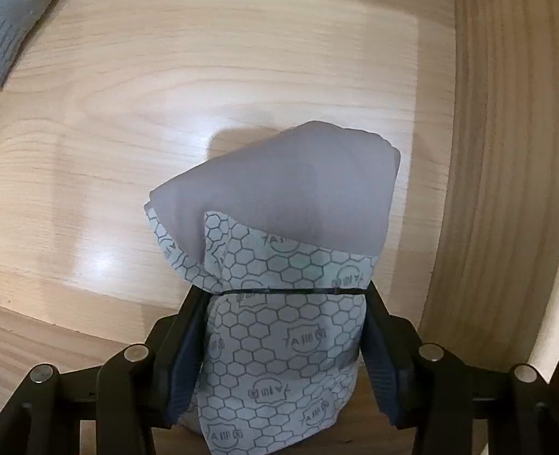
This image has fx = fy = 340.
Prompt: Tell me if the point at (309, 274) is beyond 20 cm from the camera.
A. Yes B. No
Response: B.

